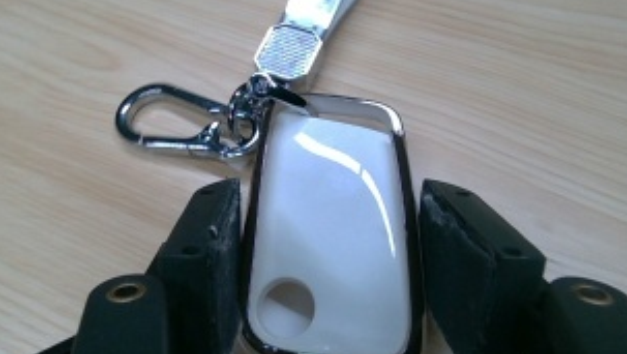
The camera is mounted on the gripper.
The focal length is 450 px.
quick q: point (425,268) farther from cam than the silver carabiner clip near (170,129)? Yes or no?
no

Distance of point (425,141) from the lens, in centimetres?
12.7 cm

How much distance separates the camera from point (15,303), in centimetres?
10.5 cm

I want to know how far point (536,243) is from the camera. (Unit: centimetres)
11.1 cm

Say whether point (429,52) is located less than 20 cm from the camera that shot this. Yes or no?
yes

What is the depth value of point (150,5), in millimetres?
157 mm

